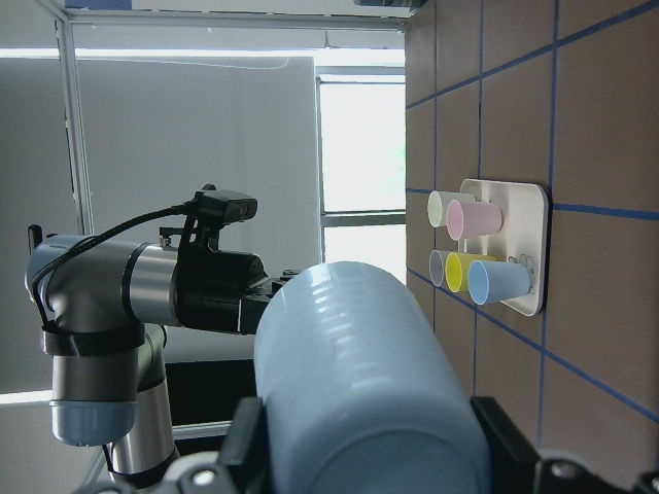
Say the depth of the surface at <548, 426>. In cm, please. About 78.0 cm.
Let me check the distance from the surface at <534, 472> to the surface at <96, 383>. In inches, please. About 16.7 in.
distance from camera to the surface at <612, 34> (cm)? About 59.4 cm.
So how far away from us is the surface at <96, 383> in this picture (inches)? About 17.1 in.
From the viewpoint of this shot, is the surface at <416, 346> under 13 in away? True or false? True.
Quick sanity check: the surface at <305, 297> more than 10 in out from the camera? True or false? False.
